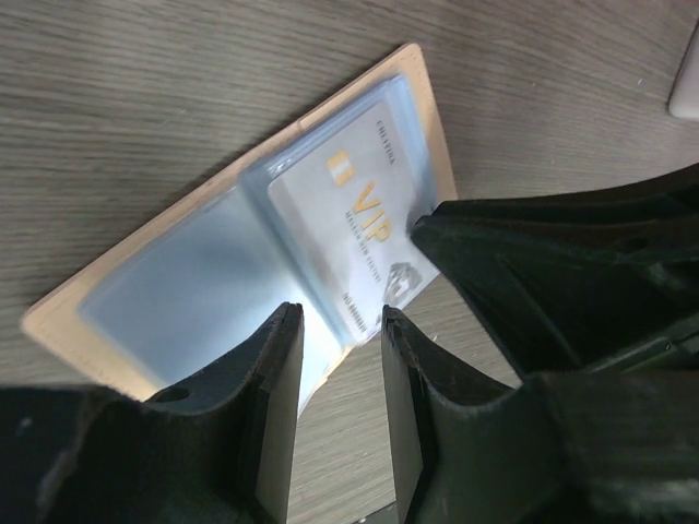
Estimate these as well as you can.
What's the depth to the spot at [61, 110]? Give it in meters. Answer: I'd say 0.110m.
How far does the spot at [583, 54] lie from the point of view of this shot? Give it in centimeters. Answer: Maybe 22.7cm.
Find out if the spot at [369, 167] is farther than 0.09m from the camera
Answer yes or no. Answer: Yes.
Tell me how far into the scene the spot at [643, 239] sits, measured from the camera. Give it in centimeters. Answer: 12.2cm.
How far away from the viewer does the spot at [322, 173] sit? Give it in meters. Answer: Its depth is about 0.150m.
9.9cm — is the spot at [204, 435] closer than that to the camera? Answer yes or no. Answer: Yes.
